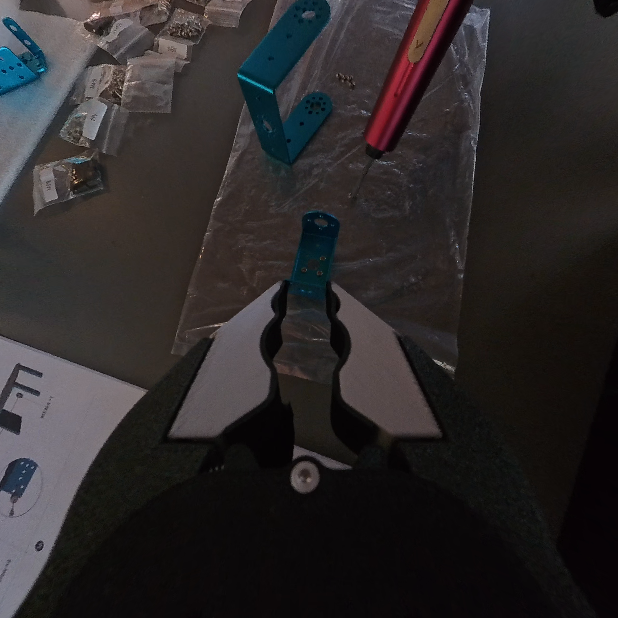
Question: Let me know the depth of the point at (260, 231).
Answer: Around 184 mm

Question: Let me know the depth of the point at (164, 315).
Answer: Around 178 mm

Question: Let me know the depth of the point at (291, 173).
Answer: Around 191 mm

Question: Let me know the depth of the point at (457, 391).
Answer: Around 74 mm

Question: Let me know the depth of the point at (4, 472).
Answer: Around 166 mm

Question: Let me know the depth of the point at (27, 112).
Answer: Around 225 mm

